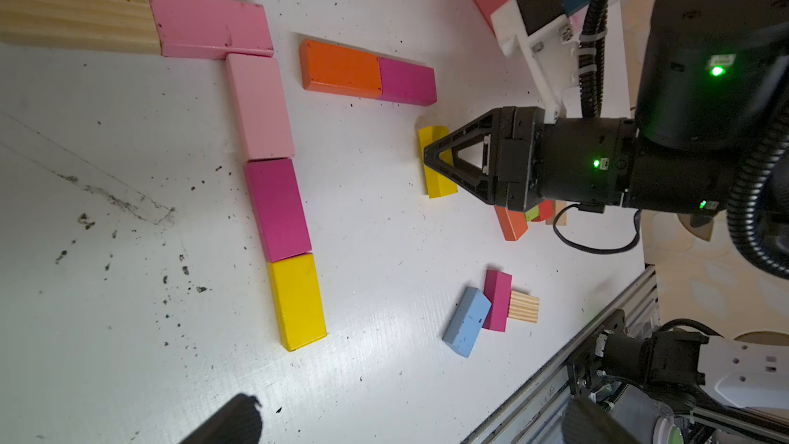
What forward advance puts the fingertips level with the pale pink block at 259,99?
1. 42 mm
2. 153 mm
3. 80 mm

2.

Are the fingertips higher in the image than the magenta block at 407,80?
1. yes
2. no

2.

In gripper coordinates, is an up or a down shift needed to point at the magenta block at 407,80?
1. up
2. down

1.

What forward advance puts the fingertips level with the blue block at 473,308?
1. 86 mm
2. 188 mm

2.

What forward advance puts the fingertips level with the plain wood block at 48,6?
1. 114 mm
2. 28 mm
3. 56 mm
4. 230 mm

1.

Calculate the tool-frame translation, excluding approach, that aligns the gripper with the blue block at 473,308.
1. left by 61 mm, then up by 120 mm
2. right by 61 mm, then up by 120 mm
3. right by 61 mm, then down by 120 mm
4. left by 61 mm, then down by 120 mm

3.

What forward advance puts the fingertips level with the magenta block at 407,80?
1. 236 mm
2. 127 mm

1.

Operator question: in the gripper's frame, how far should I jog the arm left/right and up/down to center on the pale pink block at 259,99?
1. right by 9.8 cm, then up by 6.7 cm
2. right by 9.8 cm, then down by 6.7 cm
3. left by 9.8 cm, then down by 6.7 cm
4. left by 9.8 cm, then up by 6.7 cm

4.

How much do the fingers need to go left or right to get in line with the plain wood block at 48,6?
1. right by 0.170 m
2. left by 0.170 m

2.

